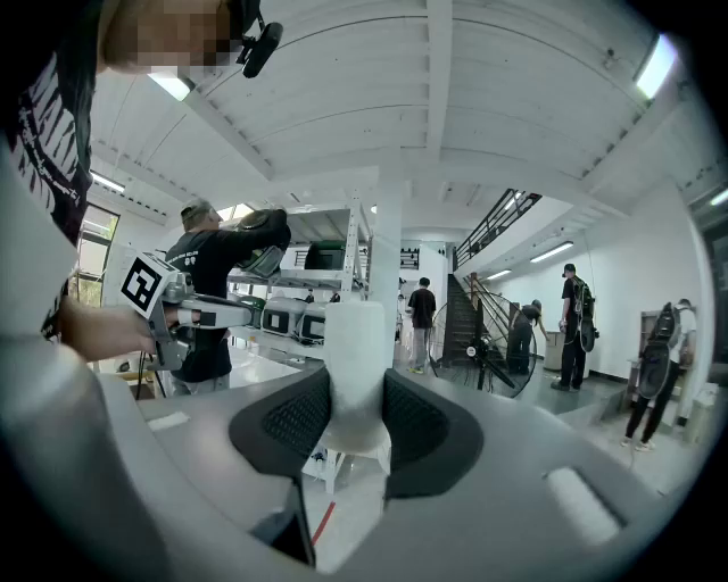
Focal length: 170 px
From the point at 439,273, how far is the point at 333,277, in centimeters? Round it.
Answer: 279
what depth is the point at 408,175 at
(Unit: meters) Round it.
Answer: 1.55
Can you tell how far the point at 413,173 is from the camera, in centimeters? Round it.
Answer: 151
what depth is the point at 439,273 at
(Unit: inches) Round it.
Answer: 123
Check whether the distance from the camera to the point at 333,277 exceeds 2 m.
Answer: no
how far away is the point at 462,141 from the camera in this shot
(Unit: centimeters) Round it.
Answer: 120
